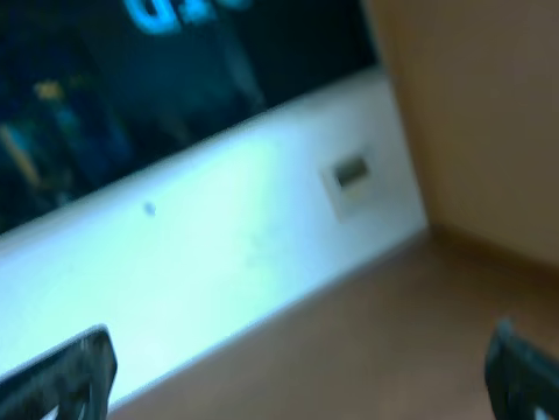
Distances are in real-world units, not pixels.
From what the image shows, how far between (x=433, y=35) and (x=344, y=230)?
43.0 cm

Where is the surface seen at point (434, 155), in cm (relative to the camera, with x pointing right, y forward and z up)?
(34.4, 81.5, 11.9)

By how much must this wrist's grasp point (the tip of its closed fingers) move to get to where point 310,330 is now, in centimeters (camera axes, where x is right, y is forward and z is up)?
(5.7, 65.4, -20.5)

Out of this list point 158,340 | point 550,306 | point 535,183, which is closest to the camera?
point 550,306

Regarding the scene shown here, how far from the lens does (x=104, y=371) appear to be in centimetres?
9.2

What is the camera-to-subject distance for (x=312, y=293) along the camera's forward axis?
86.0 centimetres

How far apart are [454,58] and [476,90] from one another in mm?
71

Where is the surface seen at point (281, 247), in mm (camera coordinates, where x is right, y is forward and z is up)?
(5, 818, -82)

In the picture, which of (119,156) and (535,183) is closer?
(535,183)

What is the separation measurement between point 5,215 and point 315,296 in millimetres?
611

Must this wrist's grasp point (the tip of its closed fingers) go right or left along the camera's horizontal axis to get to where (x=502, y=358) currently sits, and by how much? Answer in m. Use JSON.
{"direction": "right", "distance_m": 0.046}

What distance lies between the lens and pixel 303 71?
2.557 ft

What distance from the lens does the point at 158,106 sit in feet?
2.346

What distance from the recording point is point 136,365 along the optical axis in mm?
778

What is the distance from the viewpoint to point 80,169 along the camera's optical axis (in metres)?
0.699

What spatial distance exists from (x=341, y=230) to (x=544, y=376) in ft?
2.592

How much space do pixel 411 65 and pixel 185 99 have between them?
45.9cm

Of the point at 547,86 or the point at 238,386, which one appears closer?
the point at 547,86

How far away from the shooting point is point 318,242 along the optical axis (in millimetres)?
843

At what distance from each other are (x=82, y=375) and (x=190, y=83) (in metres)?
0.705

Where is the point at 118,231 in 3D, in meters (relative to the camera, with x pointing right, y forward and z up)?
(-0.297, 0.715, -0.040)

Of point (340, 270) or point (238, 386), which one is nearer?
point (238, 386)

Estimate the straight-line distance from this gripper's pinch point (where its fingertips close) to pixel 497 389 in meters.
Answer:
0.048

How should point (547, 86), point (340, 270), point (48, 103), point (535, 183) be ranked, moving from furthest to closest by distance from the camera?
point (340, 270)
point (48, 103)
point (535, 183)
point (547, 86)

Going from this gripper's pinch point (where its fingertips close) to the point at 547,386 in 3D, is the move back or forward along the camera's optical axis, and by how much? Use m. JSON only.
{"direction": "back", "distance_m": 0.026}

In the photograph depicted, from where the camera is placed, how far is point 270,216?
797mm

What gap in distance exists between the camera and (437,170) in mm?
828
